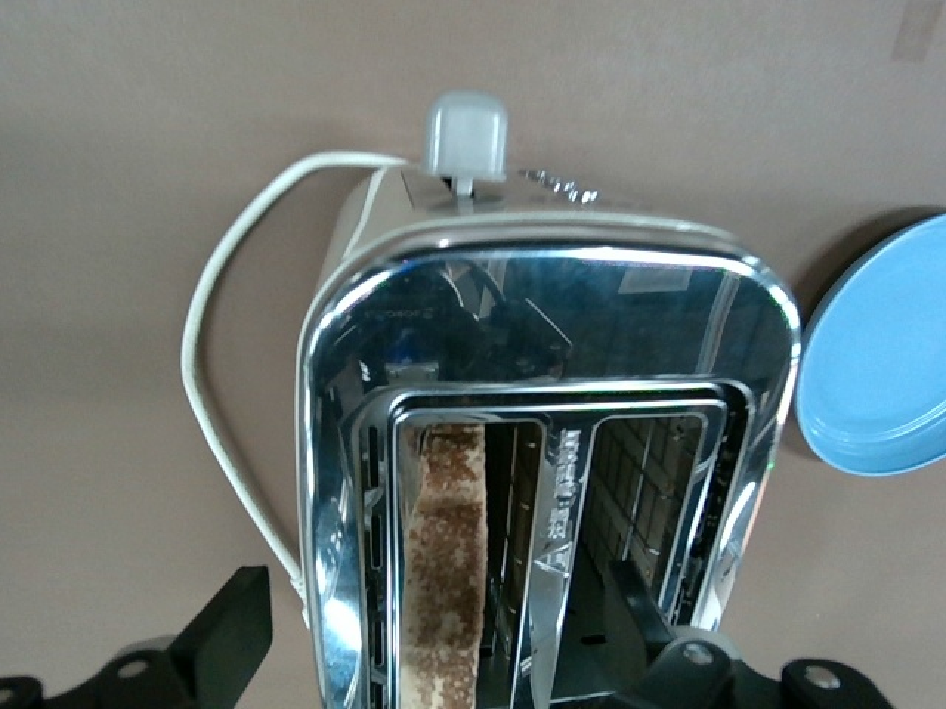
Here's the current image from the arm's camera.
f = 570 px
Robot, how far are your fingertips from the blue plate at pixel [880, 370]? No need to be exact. roughly 0.39 m
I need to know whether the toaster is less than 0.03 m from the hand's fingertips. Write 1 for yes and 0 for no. 0
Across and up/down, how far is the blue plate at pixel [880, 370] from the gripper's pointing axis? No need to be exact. right by 0.30 m, up by 0.03 m
